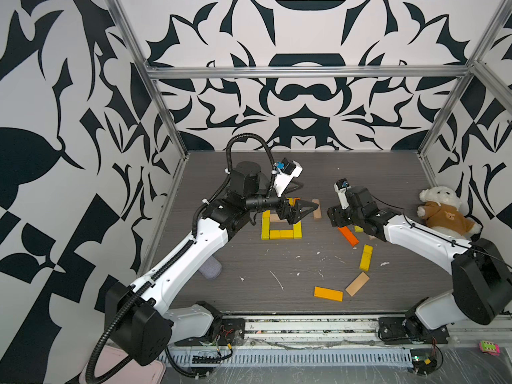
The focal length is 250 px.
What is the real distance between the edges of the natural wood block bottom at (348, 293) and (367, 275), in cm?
8.9
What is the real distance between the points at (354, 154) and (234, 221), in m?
0.88
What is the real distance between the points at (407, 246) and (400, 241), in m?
0.02
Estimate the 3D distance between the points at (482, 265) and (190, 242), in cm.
56.3
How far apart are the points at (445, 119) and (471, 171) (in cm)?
27.4
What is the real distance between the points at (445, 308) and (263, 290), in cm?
52.6
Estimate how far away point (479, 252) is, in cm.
48.8
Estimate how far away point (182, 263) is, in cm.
45.3
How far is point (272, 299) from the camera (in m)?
0.82
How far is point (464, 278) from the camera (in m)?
0.44
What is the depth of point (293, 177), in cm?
61.7
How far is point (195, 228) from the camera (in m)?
0.50
